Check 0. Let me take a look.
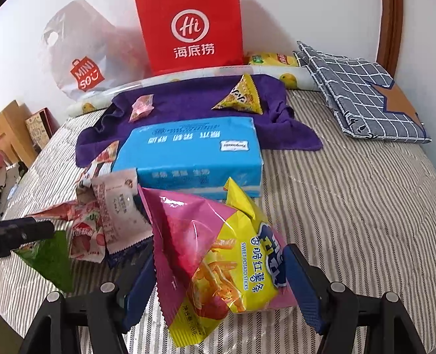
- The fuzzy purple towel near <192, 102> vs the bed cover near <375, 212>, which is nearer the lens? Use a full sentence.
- In the depth comparison of the fuzzy purple towel near <192, 102> and the bed cover near <375, 212>, the closer one is the bed cover.
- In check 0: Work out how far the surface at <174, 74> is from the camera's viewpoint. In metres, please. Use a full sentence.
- Along the camera's viewing axis, the surface at <174, 74> is 0.408m out.
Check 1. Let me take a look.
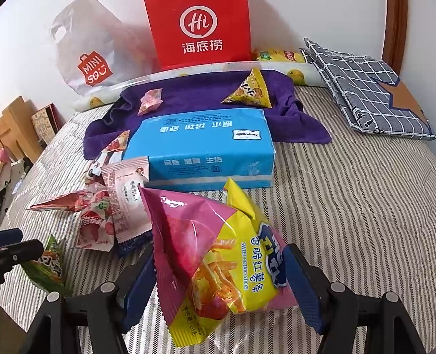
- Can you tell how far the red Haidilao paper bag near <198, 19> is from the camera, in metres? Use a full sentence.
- Seen from the camera, the red Haidilao paper bag near <198, 19> lies at a depth of 0.357m.
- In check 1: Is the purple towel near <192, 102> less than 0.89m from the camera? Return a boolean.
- true
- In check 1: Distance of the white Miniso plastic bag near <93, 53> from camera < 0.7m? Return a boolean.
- true
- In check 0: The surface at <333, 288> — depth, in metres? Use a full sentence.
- By my estimate, the surface at <333, 288> is 0.062m from the camera.
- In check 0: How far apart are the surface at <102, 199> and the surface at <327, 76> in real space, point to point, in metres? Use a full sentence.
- Measured point to point, the surface at <102, 199> and the surface at <327, 76> are 0.412m apart.
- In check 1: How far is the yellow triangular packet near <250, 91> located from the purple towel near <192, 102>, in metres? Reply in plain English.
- Straight-line distance, the yellow triangular packet near <250, 91> to the purple towel near <192, 102>: 0.119m.
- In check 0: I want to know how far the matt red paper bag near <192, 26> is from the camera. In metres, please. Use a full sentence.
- The matt red paper bag near <192, 26> is at a depth of 0.362m.
